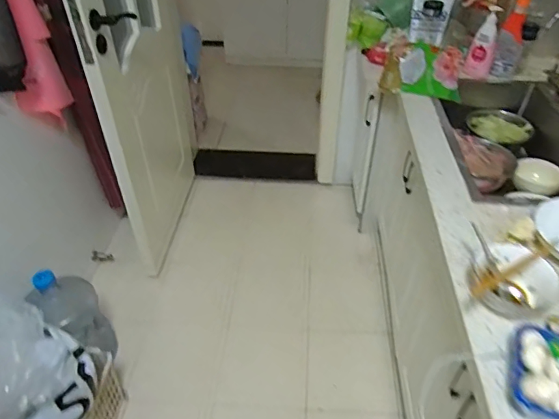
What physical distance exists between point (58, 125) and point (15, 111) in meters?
0.168

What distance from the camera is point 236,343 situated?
64.62 inches

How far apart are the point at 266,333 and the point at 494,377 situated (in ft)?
3.618

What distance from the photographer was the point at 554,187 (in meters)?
1.291

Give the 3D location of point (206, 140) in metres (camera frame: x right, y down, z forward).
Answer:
(-0.423, -0.400, 2.563)

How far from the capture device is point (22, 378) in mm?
983

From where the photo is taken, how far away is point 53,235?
67.91 inches

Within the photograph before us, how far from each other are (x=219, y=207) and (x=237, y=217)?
105 mm

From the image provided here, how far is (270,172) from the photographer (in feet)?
7.851

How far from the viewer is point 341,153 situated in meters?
2.198

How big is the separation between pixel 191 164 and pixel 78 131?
77.6 centimetres

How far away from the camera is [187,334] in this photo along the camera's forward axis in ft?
5.426

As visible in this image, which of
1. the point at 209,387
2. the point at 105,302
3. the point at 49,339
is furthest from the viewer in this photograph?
the point at 105,302

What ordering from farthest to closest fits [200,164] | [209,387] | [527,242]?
[200,164]
[209,387]
[527,242]

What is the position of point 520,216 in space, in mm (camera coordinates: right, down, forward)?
(523, 15, 926)

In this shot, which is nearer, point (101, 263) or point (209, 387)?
point (209, 387)

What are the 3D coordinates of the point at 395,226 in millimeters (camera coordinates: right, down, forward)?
(421, 60, 1572)

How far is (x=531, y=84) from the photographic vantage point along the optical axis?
4.933 feet

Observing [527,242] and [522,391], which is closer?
[522,391]

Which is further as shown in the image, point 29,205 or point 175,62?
point 175,62

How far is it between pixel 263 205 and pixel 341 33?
89.7 cm

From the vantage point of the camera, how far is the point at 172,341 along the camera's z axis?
1.630 meters

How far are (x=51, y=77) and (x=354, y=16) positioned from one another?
1.135 m
